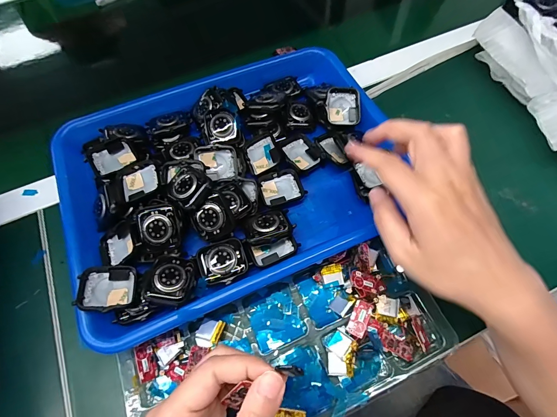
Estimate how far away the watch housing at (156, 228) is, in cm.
27.6
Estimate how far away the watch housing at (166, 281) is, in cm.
26.1
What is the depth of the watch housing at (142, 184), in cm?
29.7
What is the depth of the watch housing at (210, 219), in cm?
28.1
